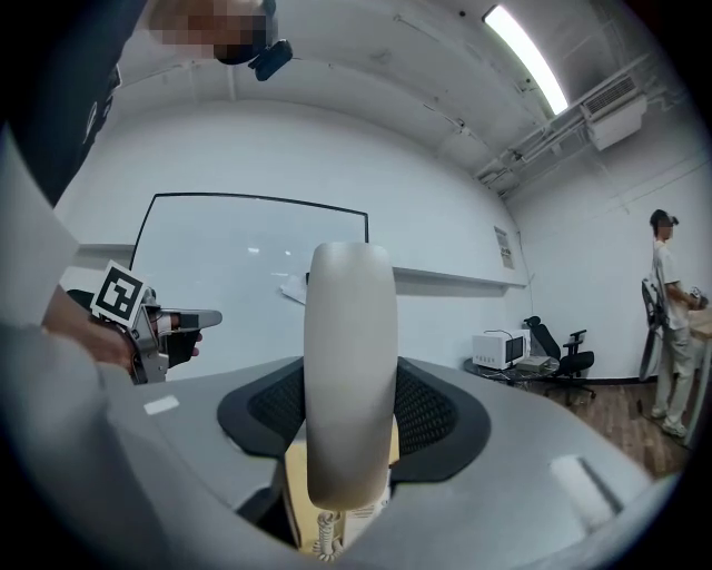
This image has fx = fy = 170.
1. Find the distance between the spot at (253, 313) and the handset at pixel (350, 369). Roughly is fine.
67 cm
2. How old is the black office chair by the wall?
I can't tell the chair's age from the photo.
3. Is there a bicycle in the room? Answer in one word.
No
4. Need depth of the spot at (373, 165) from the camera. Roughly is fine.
125 cm
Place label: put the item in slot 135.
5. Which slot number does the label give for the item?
Slot 135
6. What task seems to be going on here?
A gripper seems to be handling a pale telephone handset with a coiled cord.
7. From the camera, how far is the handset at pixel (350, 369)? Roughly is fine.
8 cm
